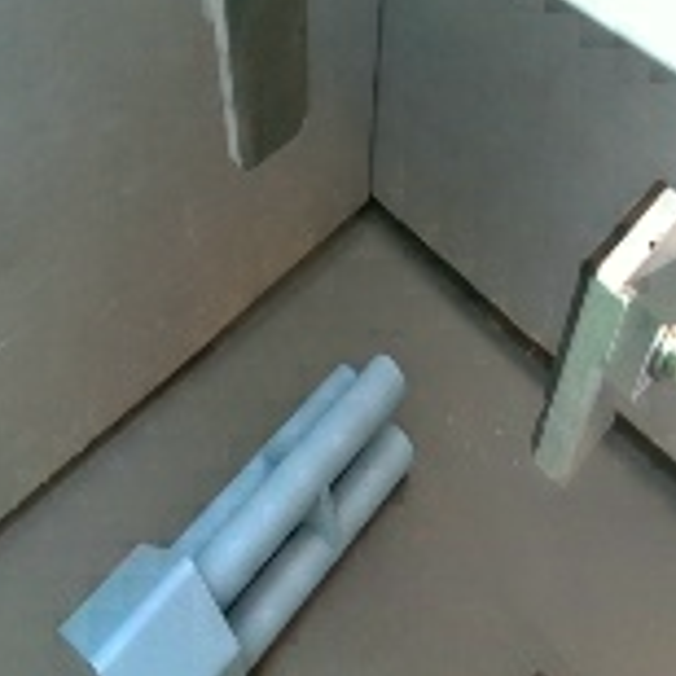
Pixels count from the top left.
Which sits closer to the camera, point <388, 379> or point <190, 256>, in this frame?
Point <388, 379>

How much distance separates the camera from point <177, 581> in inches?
9.1 inches

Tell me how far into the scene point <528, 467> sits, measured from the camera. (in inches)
12.9 inches

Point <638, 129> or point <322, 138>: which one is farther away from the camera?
Point <322, 138>

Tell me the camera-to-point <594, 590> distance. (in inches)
11.6 inches

